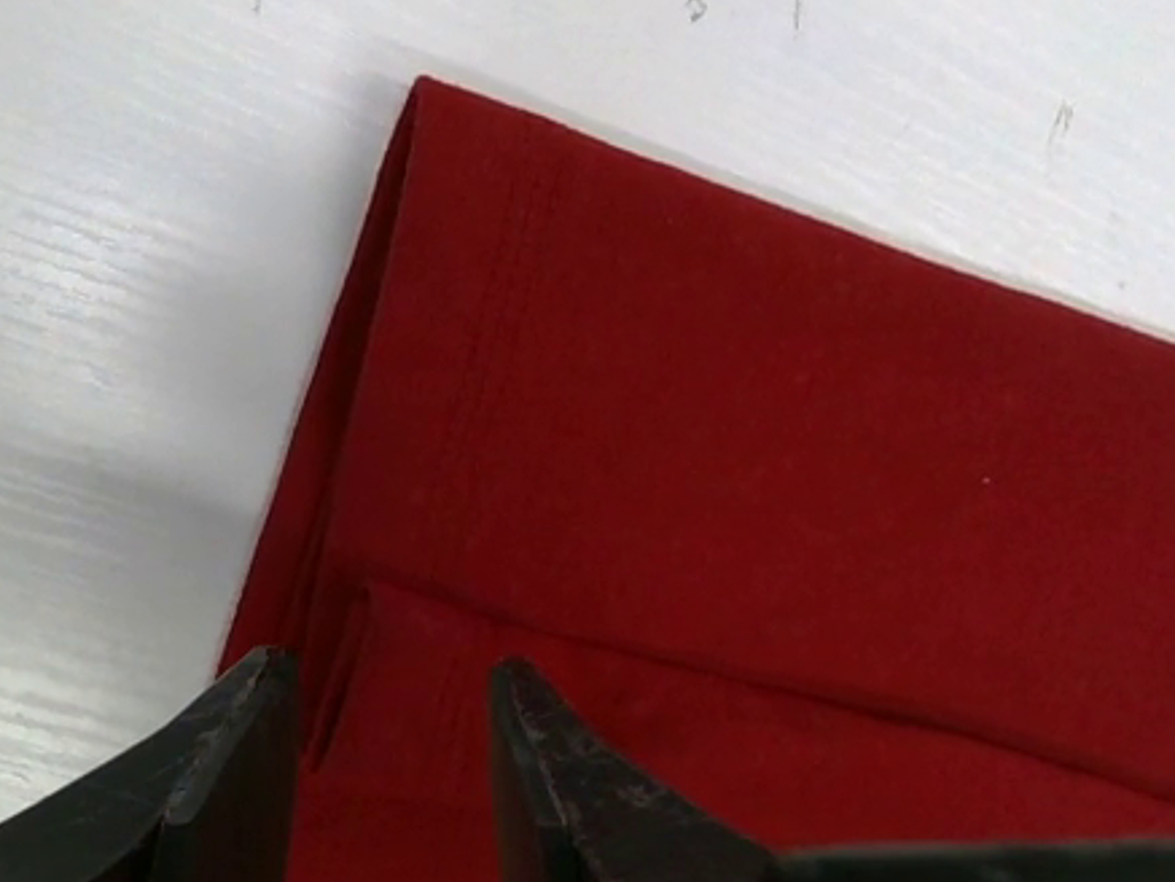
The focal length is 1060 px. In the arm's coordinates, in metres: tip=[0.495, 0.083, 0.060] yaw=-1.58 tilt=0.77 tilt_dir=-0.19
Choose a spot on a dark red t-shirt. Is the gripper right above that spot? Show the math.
Dark red t-shirt: at (778, 512)
Going straight down, the gripper lands at: (368, 622)
Gap right in the image ≈ 0.077 m
Gap up in the image ≈ 0.017 m
Image right, in the arm's axes = (cos(yaw), sin(yaw)) = (cos(-1.58), sin(-1.58)) = (-0.009, -1.000)
Image up, in the arm's axes = (-sin(yaw), cos(yaw)) = (1.000, -0.009)
Move = gap right × image right + gap up × image up = 0.077 × (-0.009, -1.000) + 0.017 × (1.000, -0.009) = (0.016, -0.077) m
Target = tip + move = (0.495, 0.083) + (0.016, -0.077) = (0.511, 0.006) m
Length of the move = √(0.016² + (-0.077)²) = 0.079 m
Lined up (within 0.02 m)? 0.079 ≥ 0.02, so no
